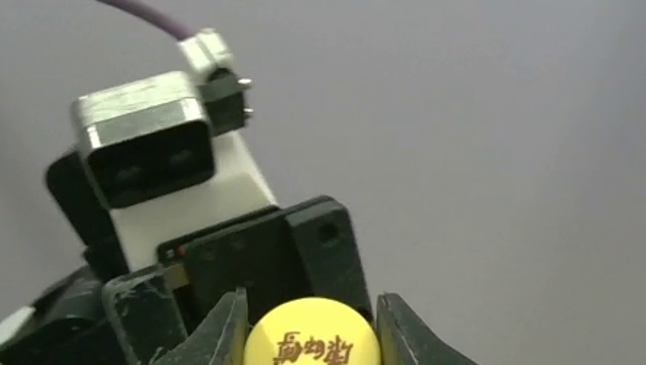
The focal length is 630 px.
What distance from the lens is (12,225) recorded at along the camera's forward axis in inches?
25.01

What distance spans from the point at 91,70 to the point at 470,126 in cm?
38.5

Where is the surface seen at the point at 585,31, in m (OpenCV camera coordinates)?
(0.273, -0.157, 0.643)

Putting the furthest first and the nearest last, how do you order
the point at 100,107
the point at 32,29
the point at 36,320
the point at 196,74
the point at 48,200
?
the point at 48,200 > the point at 32,29 > the point at 36,320 > the point at 196,74 > the point at 100,107

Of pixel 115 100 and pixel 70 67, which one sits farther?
pixel 70 67

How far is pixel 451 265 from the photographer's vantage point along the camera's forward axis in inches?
27.96

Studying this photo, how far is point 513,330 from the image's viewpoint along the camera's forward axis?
74.7cm

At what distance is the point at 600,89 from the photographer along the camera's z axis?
0.665 meters

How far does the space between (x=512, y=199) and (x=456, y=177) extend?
0.230ft

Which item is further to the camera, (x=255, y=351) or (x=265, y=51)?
(x=265, y=51)

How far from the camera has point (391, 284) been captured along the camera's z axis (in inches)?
27.89

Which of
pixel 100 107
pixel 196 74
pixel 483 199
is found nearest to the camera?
pixel 100 107

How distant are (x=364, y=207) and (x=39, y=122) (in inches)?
13.27

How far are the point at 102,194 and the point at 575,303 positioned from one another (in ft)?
2.180

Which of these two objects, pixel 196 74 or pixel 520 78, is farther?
pixel 520 78

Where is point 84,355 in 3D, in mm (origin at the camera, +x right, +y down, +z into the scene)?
(-118, 85, 313)

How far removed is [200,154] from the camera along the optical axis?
218mm

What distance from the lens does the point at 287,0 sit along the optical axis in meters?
0.598

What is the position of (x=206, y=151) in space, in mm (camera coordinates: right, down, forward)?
(-41, -11, 219)

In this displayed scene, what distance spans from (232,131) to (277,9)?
396 mm

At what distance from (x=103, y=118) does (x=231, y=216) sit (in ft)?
0.199

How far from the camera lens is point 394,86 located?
2.090 ft

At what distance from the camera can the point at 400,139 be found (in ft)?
2.153
